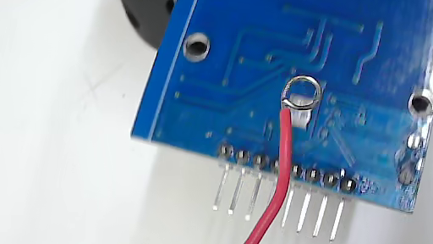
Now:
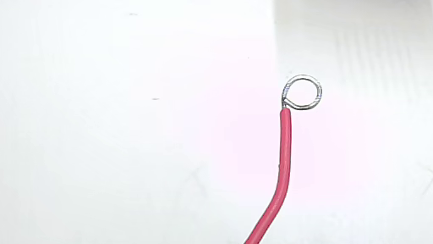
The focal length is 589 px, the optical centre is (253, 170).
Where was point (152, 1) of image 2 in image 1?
[45, 114]
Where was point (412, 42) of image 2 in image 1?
[309, 229]
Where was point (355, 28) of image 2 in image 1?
[244, 197]
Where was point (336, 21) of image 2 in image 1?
[224, 183]
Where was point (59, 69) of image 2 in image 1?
out of view
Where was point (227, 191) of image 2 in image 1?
out of view
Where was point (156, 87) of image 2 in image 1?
[27, 229]
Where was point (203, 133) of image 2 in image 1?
out of view
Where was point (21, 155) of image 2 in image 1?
out of view
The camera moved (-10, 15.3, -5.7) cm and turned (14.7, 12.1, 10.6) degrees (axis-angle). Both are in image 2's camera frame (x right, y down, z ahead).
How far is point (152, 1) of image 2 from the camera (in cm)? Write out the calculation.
In image 1: (45, 114)
Lens distortion: too large to triangulate
Depth: about 29.6 cm
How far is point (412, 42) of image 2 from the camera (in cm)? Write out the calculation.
In image 1: (309, 229)
Lens distortion: too large to triangulate
Depth: about 28.9 cm
